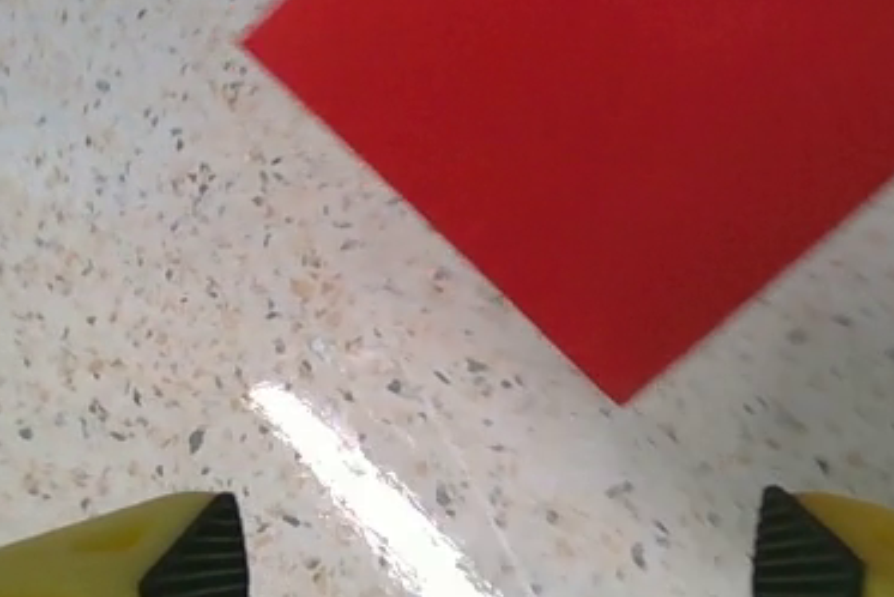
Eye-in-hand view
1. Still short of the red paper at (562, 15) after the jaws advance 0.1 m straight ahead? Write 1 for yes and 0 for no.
0
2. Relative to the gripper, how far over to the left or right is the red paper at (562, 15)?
right by 0.009 m
